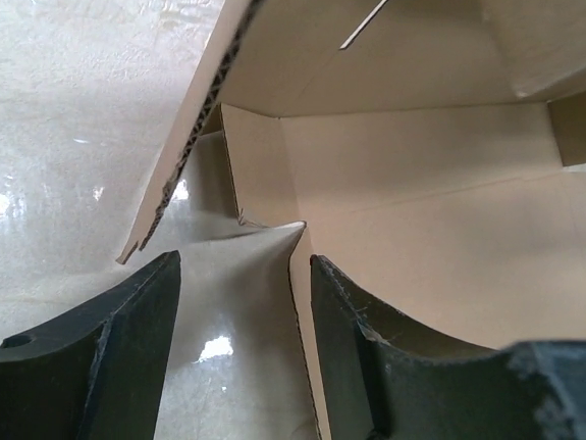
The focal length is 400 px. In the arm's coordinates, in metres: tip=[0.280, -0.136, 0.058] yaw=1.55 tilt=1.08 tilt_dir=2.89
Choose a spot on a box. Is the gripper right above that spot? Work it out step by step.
Box: at (398, 141)
Going straight down, the gripper lands at: (209, 266)
Offset right in the picture ≈ 0.119 m
Offset up in the picture ≈ 0.077 m
Picture right, in the arm's axes = (cos(yaw), sin(yaw)) = (cos(1.55), sin(1.55)) = (0.021, 1.000)
Picture up, in the arm's axes = (-sin(yaw), cos(yaw)) = (-1.000, 0.021)
Move = offset right · picture right + offset up · picture up = 0.119 · (0.021, 1.000) + 0.077 · (-1.000, 0.021) = (-0.075, 0.121) m
New position = tip + move = (0.280, -0.136) + (-0.075, 0.121) = (0.205, -0.015) m
Distance to move = √((-0.075)² + 0.121²) = 0.142 m
Lined up (within 0.02 m)? 0.142 ≥ 0.02, so no
